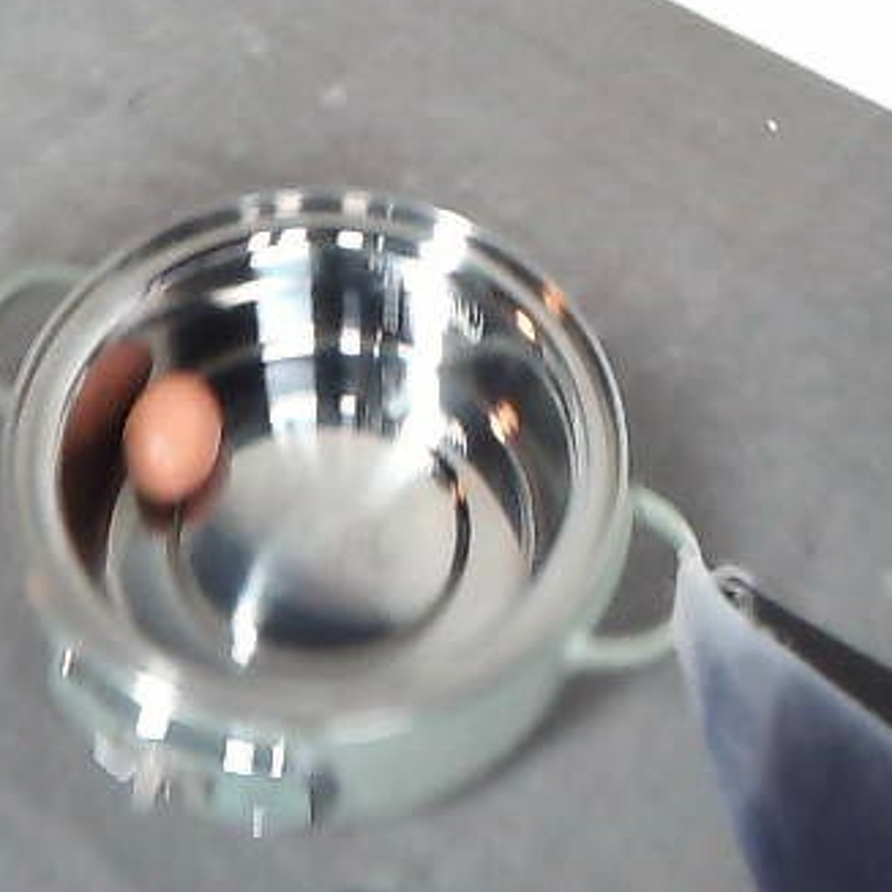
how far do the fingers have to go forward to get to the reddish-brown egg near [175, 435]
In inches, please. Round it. 14
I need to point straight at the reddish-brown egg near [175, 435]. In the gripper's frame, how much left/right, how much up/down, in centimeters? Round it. 7 left, 15 down
